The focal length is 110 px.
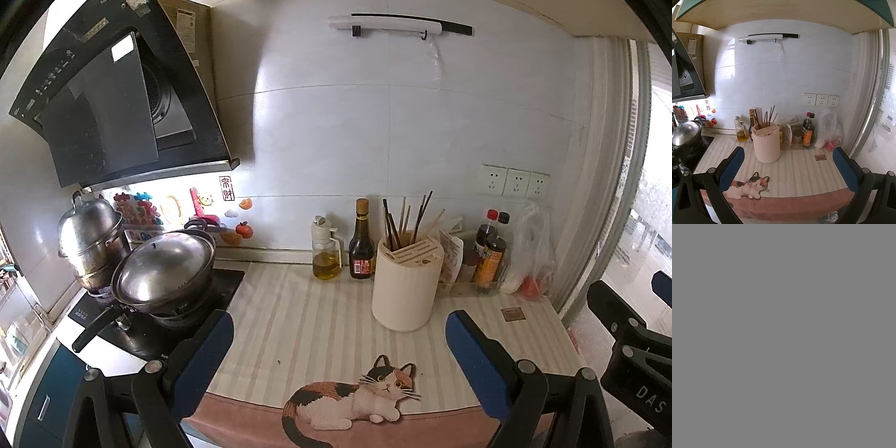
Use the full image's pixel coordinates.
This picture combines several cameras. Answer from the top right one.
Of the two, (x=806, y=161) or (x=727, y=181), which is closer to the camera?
(x=727, y=181)

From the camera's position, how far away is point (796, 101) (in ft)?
2.139

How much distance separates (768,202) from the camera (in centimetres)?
33.0

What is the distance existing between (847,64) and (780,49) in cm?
41.6

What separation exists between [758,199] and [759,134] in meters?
0.302

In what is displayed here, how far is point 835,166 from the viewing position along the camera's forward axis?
1.648 ft

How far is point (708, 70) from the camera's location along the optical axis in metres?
0.537

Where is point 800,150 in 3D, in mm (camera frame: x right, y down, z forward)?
(102, 240, 637)

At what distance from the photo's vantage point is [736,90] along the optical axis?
61.4 cm

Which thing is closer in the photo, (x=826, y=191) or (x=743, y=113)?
(x=826, y=191)

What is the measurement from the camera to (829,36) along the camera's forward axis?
1.525 feet

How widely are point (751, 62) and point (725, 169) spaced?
1.948 ft

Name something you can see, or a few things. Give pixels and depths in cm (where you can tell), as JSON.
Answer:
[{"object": "holder", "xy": [766, 144], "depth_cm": 47.9}, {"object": "chopsticks", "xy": [765, 117]}]

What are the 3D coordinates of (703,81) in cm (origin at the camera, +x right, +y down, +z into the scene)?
(-55.1, -21.3, 55.2)

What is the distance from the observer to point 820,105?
662 mm

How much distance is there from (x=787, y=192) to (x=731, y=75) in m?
0.698

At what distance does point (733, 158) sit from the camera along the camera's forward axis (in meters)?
0.084

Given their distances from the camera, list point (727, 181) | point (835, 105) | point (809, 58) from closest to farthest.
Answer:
point (727, 181) → point (809, 58) → point (835, 105)
